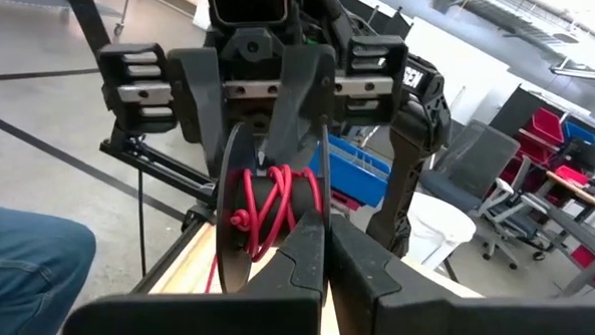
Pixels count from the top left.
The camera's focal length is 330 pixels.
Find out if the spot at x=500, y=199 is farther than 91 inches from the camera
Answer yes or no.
yes

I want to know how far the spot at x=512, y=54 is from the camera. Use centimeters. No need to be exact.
484 centimeters

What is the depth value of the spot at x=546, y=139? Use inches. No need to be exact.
158 inches

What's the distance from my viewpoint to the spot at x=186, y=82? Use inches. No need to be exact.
7 inches

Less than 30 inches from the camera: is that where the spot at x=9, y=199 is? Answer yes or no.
no

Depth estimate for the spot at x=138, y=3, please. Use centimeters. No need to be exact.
507 centimeters

